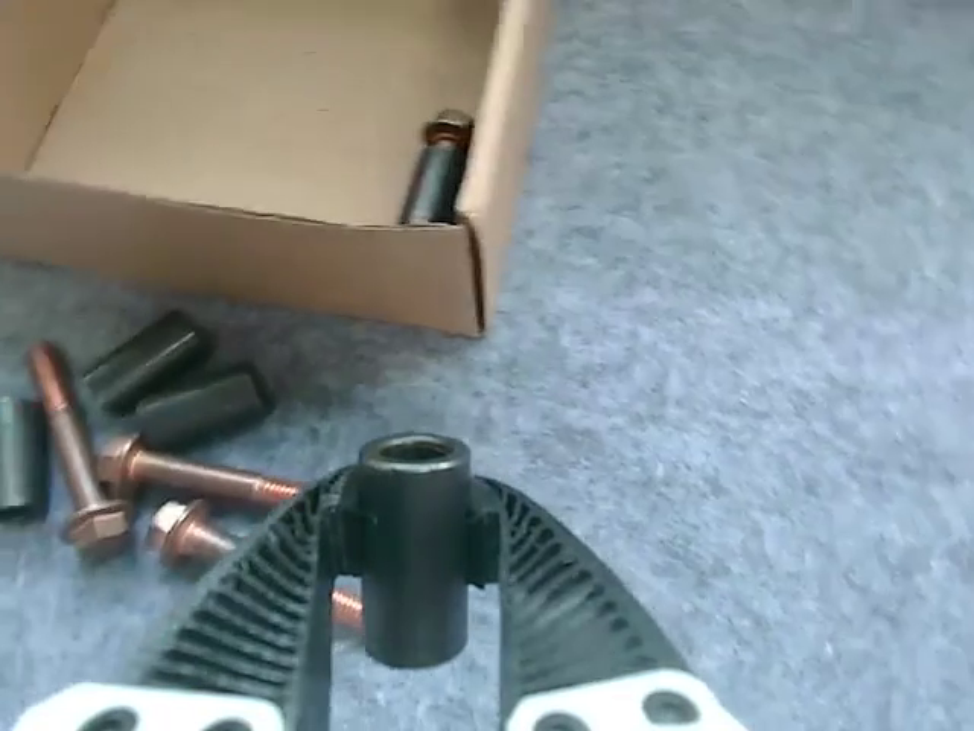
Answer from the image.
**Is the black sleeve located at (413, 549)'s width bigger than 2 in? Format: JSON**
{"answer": false}

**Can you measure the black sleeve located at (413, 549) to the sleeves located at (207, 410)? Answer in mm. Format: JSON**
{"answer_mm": 120}

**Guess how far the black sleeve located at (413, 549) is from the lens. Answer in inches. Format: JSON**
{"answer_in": 4.4}

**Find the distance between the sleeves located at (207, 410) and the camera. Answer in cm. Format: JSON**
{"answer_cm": 20.6}

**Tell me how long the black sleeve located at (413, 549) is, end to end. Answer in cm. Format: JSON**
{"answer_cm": 4.0}

